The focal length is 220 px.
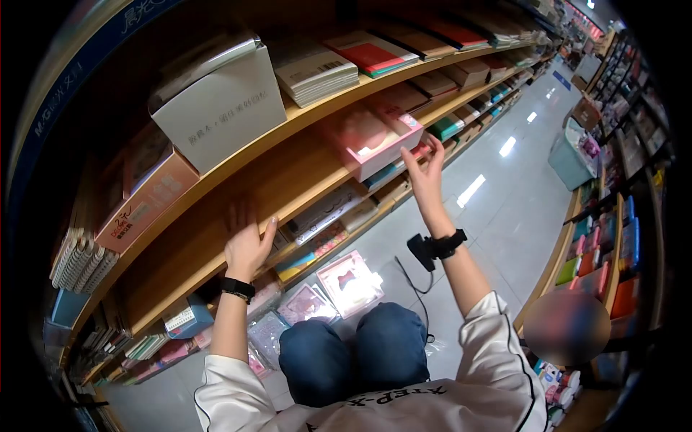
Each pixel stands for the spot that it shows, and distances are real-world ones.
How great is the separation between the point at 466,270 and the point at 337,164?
1.028 feet

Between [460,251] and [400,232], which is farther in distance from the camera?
[400,232]

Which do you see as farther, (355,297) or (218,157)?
(355,297)

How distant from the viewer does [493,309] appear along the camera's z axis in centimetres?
26.3

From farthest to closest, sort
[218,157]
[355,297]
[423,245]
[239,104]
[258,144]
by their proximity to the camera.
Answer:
1. [355,297]
2. [423,245]
3. [258,144]
4. [218,157]
5. [239,104]

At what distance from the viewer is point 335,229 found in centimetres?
76.7

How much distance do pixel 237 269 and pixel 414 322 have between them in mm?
368

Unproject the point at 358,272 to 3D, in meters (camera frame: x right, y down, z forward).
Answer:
(0.060, 0.209, 0.748)

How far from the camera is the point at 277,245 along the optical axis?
0.537 metres

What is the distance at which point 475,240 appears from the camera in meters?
0.873

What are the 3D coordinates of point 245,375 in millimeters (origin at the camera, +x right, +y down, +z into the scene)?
(-140, 238, 235)

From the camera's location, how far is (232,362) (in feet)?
0.784

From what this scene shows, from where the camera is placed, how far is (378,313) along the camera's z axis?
17.33 inches

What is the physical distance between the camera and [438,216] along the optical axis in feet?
1.076

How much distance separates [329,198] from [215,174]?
1.281 ft

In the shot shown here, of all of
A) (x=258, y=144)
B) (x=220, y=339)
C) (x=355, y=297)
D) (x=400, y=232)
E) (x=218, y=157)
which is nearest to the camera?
(x=218, y=157)

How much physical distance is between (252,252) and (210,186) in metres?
0.166

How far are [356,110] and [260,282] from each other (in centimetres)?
61.4

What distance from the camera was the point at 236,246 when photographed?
13.91 inches

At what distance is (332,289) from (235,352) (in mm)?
501

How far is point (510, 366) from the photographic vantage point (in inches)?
5.96

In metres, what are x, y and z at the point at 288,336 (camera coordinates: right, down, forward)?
(-0.135, 0.318, 0.492)

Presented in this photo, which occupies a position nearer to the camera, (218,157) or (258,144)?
(218,157)
